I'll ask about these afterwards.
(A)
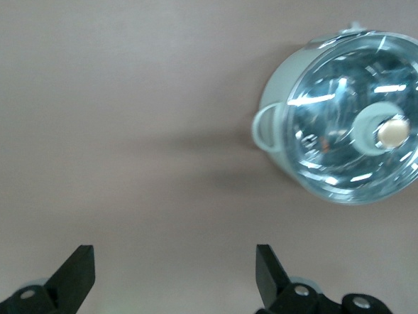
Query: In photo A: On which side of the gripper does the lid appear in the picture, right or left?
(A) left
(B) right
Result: (B)
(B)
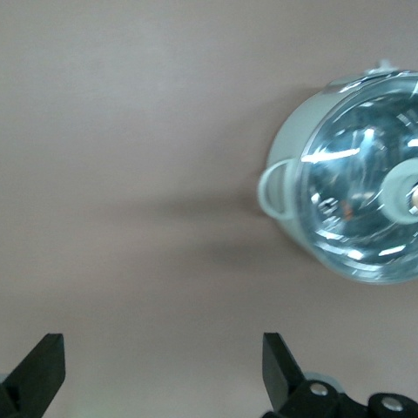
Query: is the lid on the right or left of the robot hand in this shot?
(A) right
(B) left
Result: (A)
